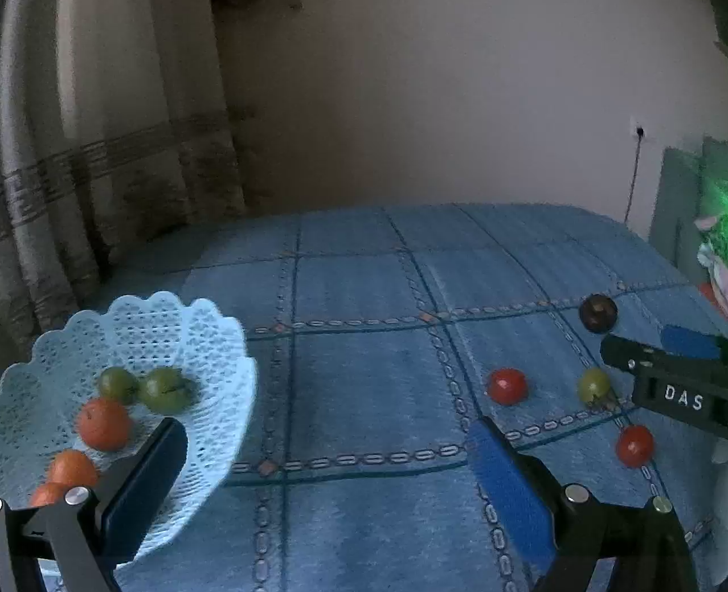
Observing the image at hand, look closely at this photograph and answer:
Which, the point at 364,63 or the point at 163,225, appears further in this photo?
the point at 364,63

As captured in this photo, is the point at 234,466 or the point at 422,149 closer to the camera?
the point at 234,466

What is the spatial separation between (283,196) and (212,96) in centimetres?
54.2

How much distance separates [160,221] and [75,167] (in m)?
0.230

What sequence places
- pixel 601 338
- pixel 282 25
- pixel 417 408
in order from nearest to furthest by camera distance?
pixel 417 408 → pixel 601 338 → pixel 282 25

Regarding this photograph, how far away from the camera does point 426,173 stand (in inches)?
45.55

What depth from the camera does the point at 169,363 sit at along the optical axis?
0.232 m

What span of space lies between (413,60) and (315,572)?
4.064 feet

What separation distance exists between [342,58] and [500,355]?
106.1 centimetres

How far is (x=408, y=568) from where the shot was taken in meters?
0.135

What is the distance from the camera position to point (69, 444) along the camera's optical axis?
0.170m

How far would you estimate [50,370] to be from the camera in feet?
0.620

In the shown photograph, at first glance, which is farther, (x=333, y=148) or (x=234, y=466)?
(x=333, y=148)

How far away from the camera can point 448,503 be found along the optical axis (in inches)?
6.56

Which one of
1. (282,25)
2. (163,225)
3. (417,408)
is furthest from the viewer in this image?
(282,25)

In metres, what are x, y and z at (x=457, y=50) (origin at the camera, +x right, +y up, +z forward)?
(0.337, 0.821, 0.935)

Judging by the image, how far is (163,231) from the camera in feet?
1.733

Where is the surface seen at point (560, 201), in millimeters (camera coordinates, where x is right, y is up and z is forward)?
(798, 389, 1221)

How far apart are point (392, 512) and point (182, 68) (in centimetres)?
76.6

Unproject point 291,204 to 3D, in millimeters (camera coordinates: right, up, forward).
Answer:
(-245, 319, 1169)

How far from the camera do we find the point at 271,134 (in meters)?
1.039

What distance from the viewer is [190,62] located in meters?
0.532

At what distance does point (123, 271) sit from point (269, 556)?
37.7 centimetres
